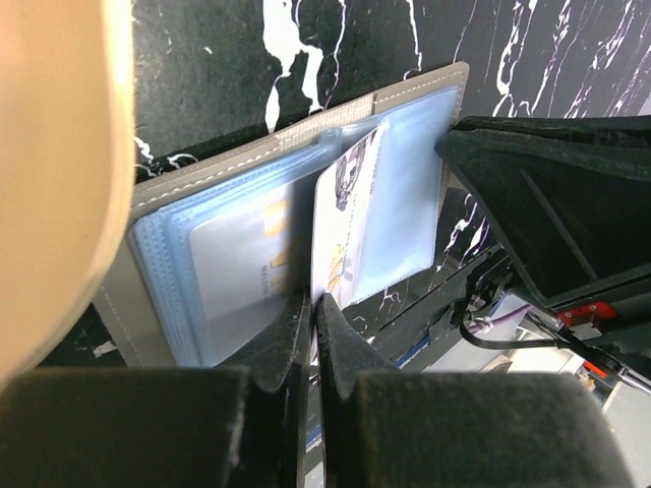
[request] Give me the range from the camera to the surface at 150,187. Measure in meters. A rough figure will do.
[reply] Close to 0.10m.
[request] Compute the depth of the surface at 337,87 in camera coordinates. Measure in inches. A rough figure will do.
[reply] The depth is 5in.
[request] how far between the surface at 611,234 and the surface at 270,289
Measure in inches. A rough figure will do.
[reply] I'd say 5in.
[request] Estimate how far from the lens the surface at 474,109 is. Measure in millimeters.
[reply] Its depth is about 189mm.
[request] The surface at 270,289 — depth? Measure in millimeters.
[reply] Depth: 143mm.
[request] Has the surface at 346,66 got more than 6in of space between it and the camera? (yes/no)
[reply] no
